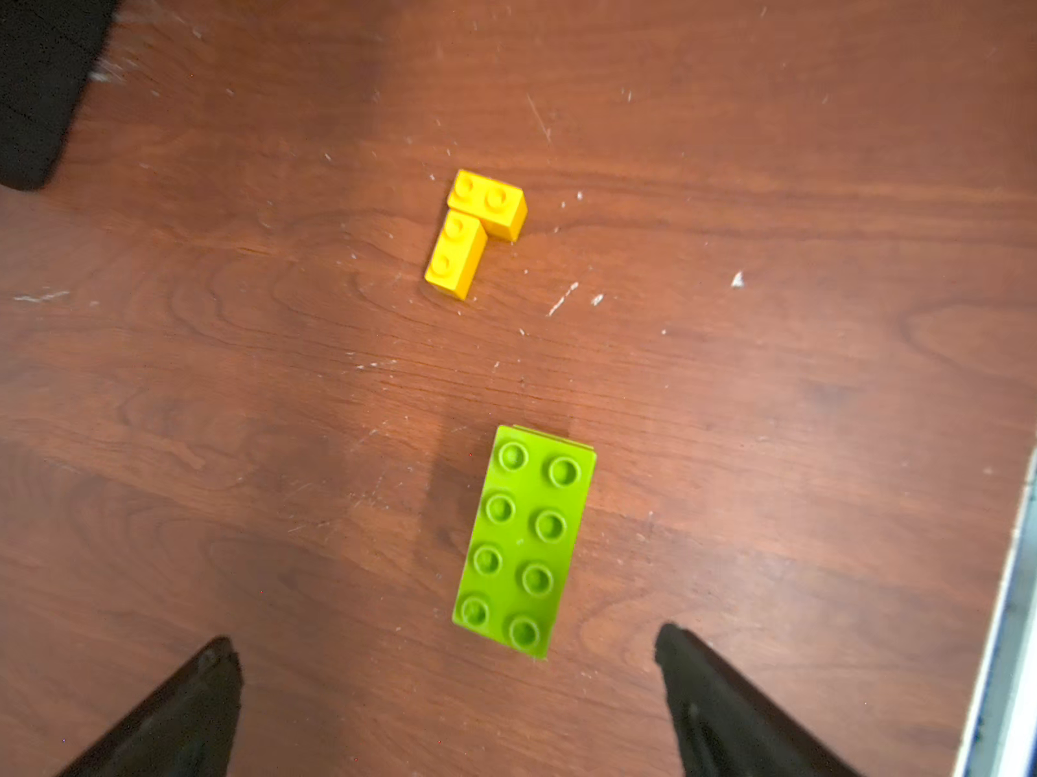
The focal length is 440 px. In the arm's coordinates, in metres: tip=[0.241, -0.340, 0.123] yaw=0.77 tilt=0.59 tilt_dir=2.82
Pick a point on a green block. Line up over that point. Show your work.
Green block: at (524, 537)
Going straight down, the gripper lands at: (495, 578)
Offset right in the image ≈ 0.008 m
Offset up in the image ≈ 0.013 m
Image right, in the arm's axes = (cos(yaw), sin(yaw)) = (cos(0.77), sin(0.77)) = (0.718, 0.696)
Image up, in the arm's axes = (-sin(yaw), cos(yaw)) = (-0.696, 0.718)
Move = offset right × image right + offset up × image up = 0.008 × (0.718, 0.696) + 0.013 × (-0.696, 0.718) = (-0.003, 0.015) m
Target = tip + move = (0.241, -0.340) + (-0.003, 0.015) = (0.238, -0.325) m
Distance to move = √((-0.003)² + 0.015²) = 0.015 m
Lined up before the move (within 0.02 m)? 0.015 < 0.02, so yes
